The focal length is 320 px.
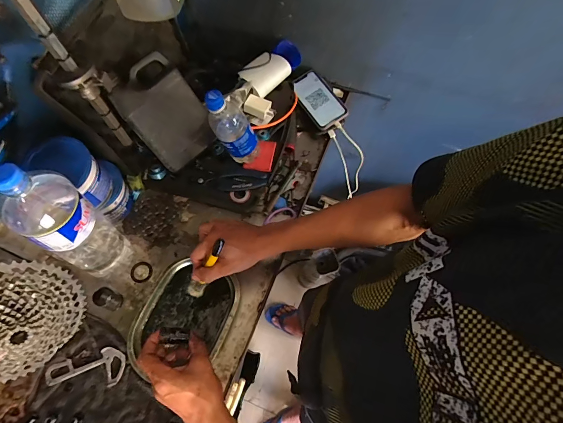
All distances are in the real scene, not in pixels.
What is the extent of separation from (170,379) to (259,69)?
60.8 cm

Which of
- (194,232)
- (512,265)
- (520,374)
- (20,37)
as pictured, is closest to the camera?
(520,374)

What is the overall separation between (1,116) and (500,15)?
815 mm

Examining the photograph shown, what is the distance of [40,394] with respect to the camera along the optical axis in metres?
0.478

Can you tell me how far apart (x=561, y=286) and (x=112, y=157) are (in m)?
0.621

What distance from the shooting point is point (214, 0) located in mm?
751

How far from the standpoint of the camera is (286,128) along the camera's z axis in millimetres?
691

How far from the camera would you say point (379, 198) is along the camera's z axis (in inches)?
18.67

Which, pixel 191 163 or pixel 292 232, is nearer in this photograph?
pixel 292 232

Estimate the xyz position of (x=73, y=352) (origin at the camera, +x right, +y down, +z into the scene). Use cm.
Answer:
(-35.8, 24.1, 51.3)

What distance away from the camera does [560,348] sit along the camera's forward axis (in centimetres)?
18.2

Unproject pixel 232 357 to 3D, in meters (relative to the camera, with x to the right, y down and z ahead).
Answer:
(-0.088, 0.255, 0.546)

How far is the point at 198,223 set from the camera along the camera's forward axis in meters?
0.639

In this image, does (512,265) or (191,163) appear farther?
(191,163)

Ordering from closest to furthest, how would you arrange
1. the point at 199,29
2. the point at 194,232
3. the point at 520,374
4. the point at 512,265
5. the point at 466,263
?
1. the point at 520,374
2. the point at 512,265
3. the point at 466,263
4. the point at 194,232
5. the point at 199,29

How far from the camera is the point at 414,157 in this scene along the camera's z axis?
0.925 metres

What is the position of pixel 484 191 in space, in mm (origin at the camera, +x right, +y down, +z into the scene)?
(164, -16, 272)

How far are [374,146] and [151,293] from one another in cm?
68.0

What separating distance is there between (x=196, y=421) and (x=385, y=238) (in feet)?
1.163

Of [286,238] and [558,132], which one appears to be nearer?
[558,132]

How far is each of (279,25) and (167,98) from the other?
13.36 inches

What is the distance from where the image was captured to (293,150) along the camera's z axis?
713 millimetres

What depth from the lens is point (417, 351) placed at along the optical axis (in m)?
0.270
